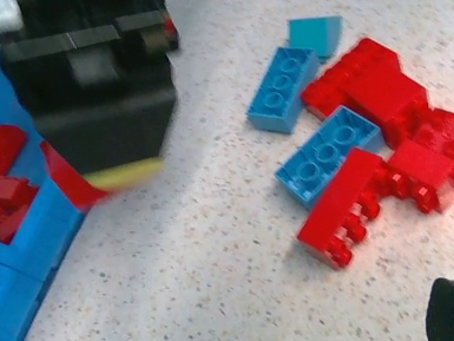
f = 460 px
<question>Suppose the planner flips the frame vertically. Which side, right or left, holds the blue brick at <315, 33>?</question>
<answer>right</answer>
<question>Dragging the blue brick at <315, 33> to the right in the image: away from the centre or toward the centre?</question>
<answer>away from the centre</answer>
